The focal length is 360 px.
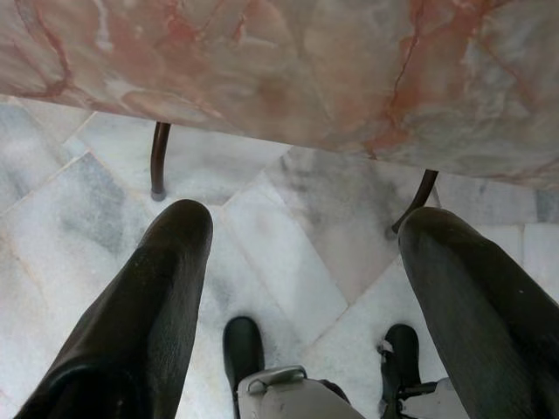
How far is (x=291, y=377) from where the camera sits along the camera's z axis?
1.313ft

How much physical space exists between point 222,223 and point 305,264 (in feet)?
0.58

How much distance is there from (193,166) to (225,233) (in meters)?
0.14

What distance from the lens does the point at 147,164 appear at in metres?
0.67

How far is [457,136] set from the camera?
0.41m

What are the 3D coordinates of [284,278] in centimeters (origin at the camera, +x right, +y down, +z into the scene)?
(0.1, 12.5, 66.9)

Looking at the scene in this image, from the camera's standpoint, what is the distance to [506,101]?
1.115ft

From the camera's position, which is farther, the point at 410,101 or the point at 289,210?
the point at 289,210

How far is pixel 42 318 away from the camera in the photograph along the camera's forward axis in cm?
60.1

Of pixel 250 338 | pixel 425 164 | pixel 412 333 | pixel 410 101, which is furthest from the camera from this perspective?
pixel 412 333

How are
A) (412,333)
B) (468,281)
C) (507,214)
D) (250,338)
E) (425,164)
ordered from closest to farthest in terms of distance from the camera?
(468,281)
(425,164)
(250,338)
(412,333)
(507,214)

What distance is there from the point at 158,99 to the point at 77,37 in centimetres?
10.0

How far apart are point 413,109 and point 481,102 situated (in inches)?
2.50

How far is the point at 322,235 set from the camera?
2.285 feet

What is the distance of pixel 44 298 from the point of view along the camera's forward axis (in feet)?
1.99

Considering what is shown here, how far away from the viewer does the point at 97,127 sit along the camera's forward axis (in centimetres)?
66.8

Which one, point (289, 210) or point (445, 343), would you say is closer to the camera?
point (445, 343)

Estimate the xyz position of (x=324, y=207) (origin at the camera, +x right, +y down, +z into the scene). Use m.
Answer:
(0.082, -0.010, 0.707)

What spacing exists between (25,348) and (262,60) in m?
0.62

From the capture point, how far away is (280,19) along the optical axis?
27.2cm

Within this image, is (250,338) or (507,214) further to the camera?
(507,214)

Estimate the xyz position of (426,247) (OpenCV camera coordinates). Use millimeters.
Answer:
(36, 9, 88)

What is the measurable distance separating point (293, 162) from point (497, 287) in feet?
2.16
